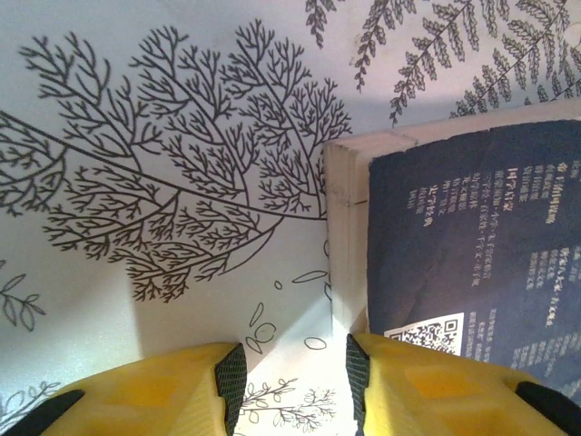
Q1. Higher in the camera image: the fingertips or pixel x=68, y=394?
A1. the fingertips

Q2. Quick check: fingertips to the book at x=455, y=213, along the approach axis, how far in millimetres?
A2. 6

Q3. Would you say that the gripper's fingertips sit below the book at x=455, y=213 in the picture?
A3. yes

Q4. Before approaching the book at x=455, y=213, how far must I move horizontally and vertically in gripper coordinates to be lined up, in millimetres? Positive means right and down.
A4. 36, -37

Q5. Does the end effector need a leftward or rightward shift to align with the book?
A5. right

